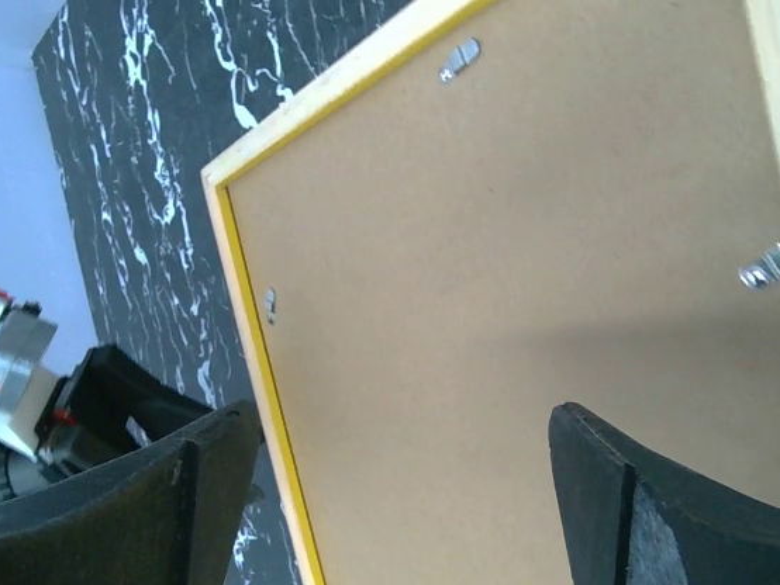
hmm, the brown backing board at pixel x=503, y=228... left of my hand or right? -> Right.
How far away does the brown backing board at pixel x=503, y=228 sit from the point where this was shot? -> 25.3 cm.
